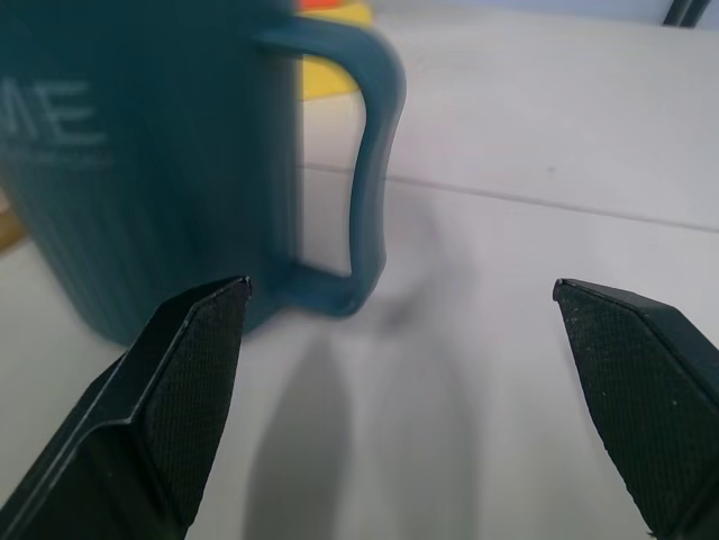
In this image, the depth of the handle @ (365, 181) is roughly one hundred twelve millimetres.
In this image, the depth of the spot at pixel (672, 315) is roughly seventy-two millimetres.
In this image, the depth of the spot at pixel (599, 397) is roughly eighty-one millimetres.
In this image, the depth of the spot at pixel (330, 505) is roughly one hundred three millimetres.
In this image, the depth of the spot at pixel (252, 494) is roughly one hundred five millimetres.
In this image, the depth of the spot at pixel (674, 438) is roughly sixty-three millimetres.
A straight line from the handle @ (365, 181) to the spot at pixel (227, 332) would be fifty-two millimetres long.
